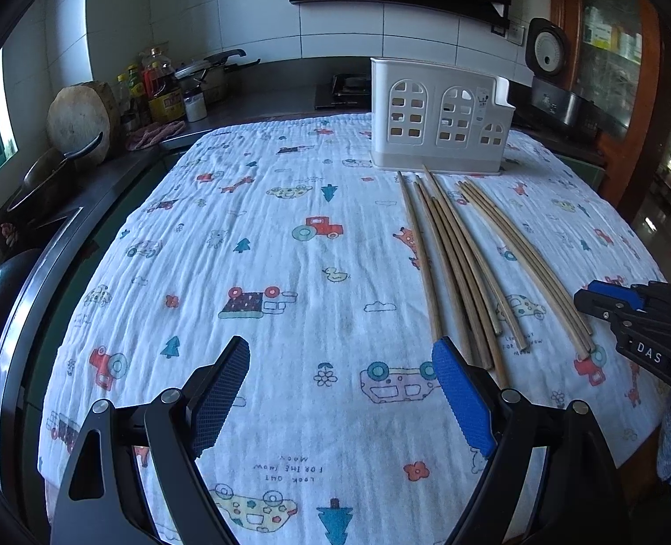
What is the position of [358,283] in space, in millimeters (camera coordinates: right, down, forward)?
(17, 8, 203)

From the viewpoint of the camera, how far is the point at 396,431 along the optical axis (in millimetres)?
130

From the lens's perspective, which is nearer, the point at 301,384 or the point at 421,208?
the point at 301,384

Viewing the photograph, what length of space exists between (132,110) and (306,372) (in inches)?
35.66

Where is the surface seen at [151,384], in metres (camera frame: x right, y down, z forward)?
(-0.126, 0.077, 0.144)

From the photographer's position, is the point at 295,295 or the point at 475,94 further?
the point at 475,94

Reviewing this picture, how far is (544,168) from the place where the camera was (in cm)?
36.8

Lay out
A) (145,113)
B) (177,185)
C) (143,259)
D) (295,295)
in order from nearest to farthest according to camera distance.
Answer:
(295,295) < (143,259) < (177,185) < (145,113)

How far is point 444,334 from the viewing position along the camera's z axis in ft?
0.55

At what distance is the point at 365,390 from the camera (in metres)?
0.15

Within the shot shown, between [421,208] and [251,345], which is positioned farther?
[421,208]

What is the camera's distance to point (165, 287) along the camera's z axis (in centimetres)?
20.3

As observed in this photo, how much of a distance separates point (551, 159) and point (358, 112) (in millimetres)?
458

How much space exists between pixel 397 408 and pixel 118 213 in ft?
2.11

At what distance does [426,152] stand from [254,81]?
3.136ft

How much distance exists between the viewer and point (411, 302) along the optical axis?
189 millimetres

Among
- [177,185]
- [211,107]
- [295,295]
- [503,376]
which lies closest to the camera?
[503,376]

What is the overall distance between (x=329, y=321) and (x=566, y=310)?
0.20 metres

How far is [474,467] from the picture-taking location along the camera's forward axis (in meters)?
0.11

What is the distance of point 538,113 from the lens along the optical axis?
0.72 metres

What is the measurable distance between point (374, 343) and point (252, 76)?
1.15 m

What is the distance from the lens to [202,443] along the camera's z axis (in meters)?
0.06

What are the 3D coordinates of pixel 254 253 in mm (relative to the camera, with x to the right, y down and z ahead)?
(-70, -16, 228)
